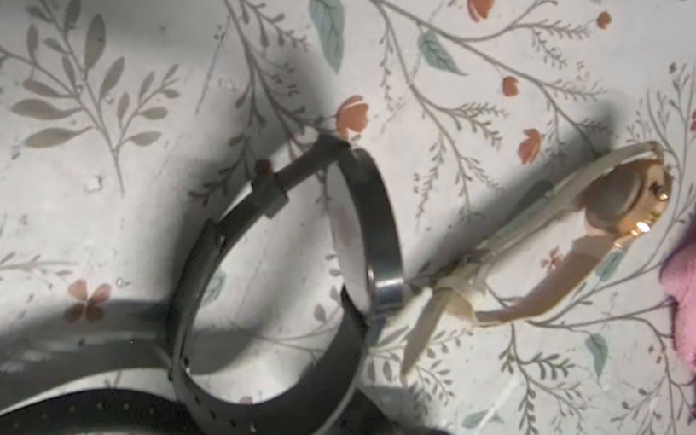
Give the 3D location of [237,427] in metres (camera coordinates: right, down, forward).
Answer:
(-0.030, 0.051, 0.157)

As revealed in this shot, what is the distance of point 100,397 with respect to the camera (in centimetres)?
13.9

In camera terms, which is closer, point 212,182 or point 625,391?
point 212,182

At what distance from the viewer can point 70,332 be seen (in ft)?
0.449

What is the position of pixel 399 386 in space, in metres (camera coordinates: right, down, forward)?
(0.014, 0.054, 0.224)

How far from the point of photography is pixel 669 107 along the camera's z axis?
26.8 centimetres

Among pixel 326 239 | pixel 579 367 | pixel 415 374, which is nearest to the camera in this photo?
pixel 326 239

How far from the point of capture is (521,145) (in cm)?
22.1

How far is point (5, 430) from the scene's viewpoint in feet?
0.418

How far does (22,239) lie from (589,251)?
0.187m

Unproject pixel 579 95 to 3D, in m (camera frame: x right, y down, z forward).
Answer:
(0.076, -0.042, 0.231)

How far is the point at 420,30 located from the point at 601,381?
193mm

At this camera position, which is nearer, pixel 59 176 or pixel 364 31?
pixel 59 176

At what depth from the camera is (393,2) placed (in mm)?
167

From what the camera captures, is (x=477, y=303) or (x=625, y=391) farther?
(x=625, y=391)

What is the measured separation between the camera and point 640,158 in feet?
0.860

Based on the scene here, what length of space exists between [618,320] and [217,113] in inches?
8.61

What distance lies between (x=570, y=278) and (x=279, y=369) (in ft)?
0.336

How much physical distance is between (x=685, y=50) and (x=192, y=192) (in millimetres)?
206

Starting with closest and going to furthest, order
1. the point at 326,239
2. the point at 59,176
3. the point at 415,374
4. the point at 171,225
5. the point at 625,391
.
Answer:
the point at 59,176, the point at 171,225, the point at 326,239, the point at 415,374, the point at 625,391

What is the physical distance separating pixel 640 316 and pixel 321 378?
0.193 metres

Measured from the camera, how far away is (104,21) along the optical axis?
0.384 feet

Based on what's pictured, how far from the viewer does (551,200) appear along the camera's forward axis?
0.739 ft
